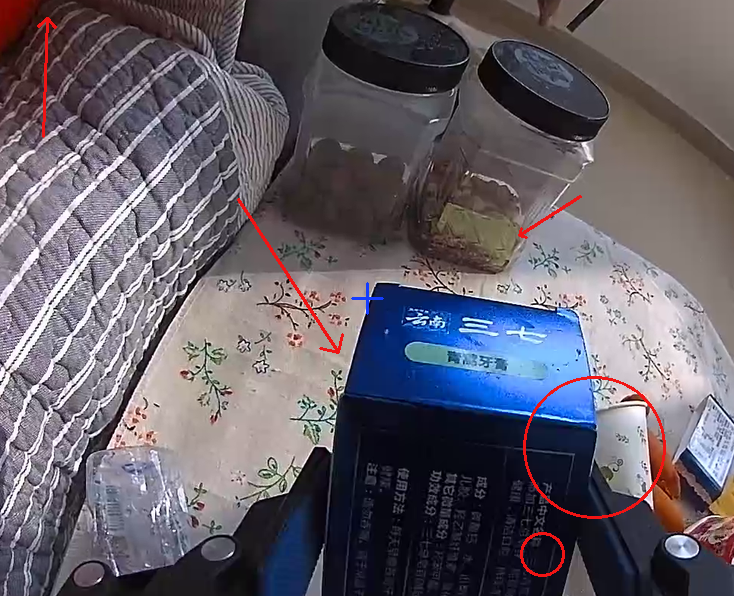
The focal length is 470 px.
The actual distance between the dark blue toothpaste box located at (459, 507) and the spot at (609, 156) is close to 1250 mm.
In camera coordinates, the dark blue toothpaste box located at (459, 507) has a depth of 88 mm.
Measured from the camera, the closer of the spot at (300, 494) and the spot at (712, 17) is the spot at (300, 494).
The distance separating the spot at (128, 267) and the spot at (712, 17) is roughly 1780 mm.
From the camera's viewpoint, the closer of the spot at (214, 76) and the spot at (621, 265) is the spot at (214, 76).
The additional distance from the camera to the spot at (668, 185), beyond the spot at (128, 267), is 904 mm.
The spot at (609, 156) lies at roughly 1090 mm from the camera.
